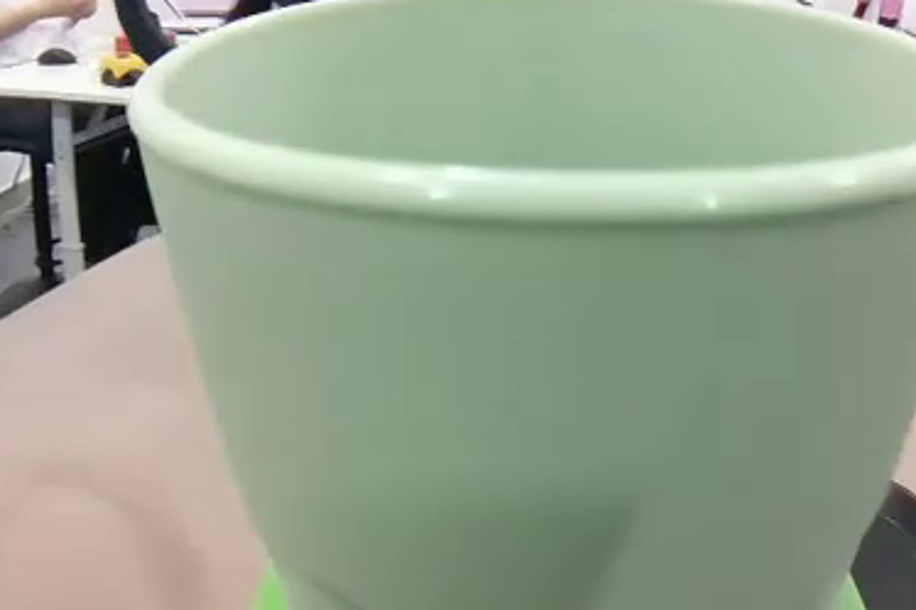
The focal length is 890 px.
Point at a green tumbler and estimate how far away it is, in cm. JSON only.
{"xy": [569, 278], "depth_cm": 5.2}
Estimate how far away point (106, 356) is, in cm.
47.5
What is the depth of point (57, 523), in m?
0.342
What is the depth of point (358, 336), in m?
0.057
